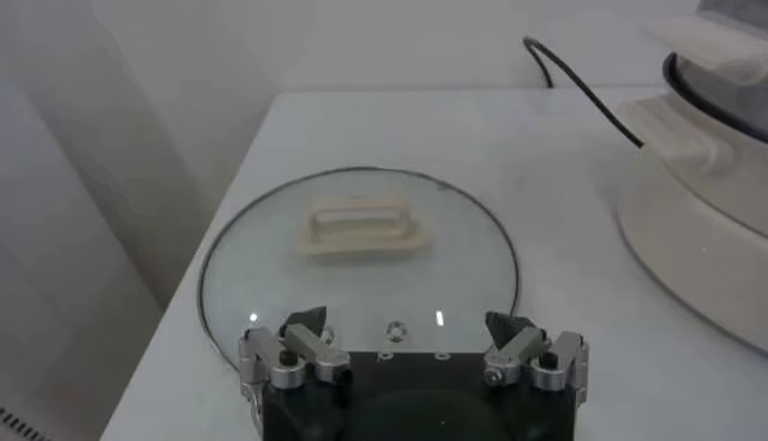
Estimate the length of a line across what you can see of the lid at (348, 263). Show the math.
True size ≈ 27.8 cm
Edges: (202, 272), (514, 254)
Size in the image = √((514 − 202)² + (272 − 254)²) = 313 px
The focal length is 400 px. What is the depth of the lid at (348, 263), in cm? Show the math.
Distance from the camera = focal length × true size / size in the image = 400 × 27.8 / 313 = 35.5 cm
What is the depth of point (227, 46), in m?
0.59
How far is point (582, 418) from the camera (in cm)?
25.6
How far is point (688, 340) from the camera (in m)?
0.29
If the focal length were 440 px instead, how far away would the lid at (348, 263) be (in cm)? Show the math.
Distance from the camera = focal length × true size / size in the image = 440 × 27.8 / 313 = 39.1 cm
